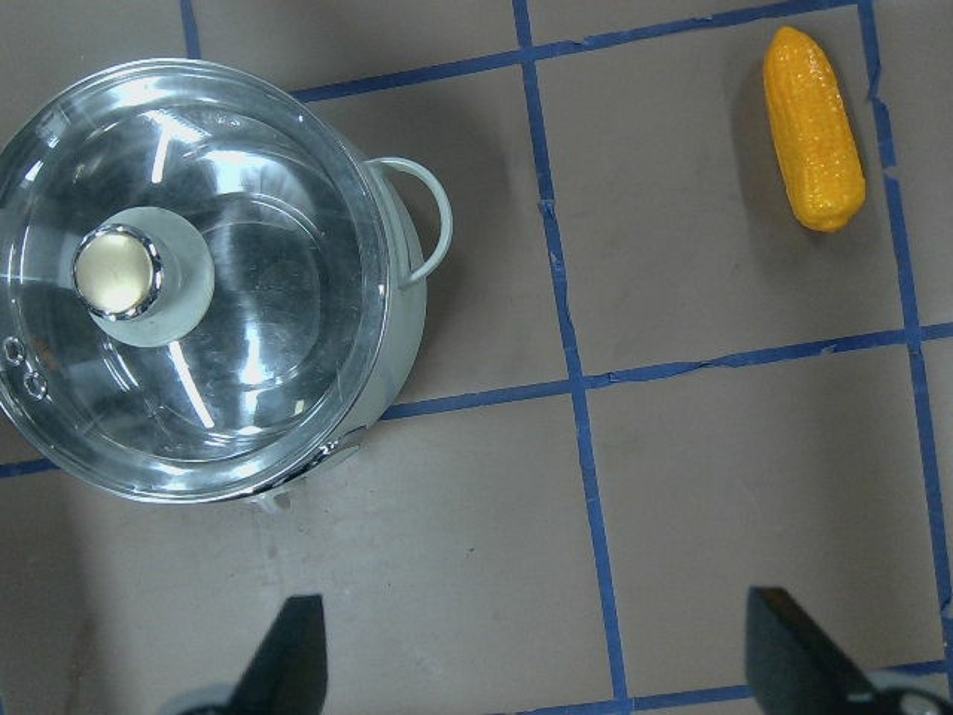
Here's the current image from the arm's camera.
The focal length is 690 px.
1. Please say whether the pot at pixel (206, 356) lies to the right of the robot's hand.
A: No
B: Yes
A
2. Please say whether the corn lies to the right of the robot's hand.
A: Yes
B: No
A
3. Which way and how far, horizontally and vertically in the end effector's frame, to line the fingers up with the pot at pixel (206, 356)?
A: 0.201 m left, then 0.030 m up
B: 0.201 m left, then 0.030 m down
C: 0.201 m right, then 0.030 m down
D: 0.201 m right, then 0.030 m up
A
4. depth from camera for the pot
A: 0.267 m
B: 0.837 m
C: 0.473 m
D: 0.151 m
C
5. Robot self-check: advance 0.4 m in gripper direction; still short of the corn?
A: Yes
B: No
B
